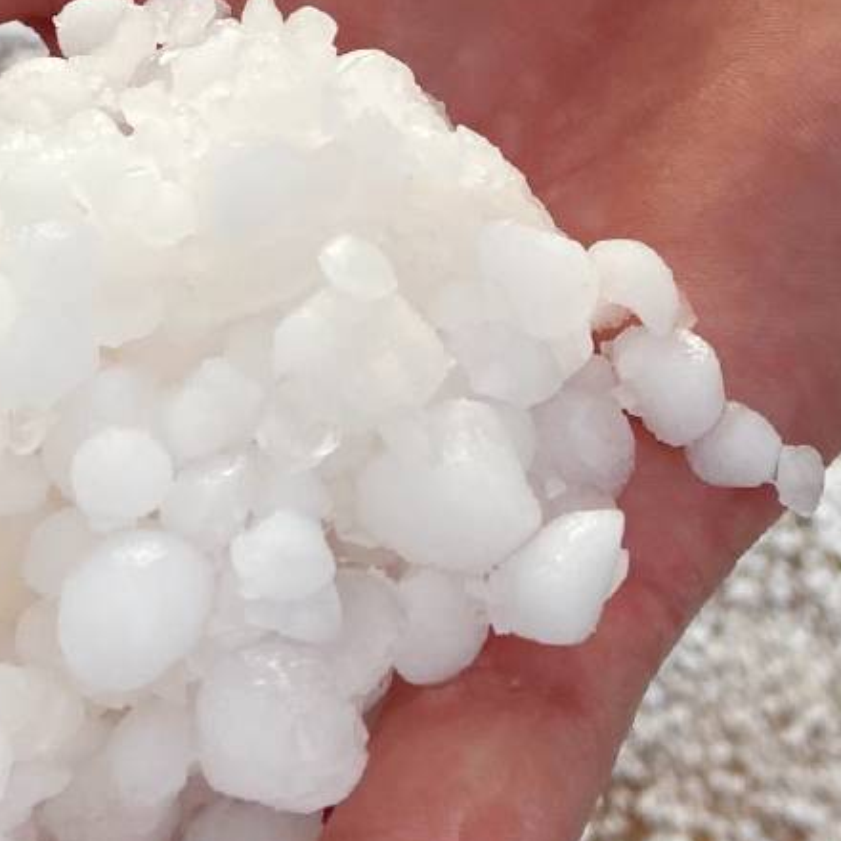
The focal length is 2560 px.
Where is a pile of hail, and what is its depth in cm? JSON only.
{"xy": [115, 517], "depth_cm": 20.4}
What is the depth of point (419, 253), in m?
0.22
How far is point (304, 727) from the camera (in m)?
0.20
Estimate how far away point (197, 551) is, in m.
0.20
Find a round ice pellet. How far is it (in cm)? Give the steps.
Location: (132, 608)
Edges: (75, 677), (188, 543)
Apparent size = √((188 − 75)² + (677 − 543)²) = 175 px
Physical size ≈ 1.4 cm
Depth = focal length × physical size ÷ apparent size = 2560 × 1.4 ÷ 175 = 20.5 cm
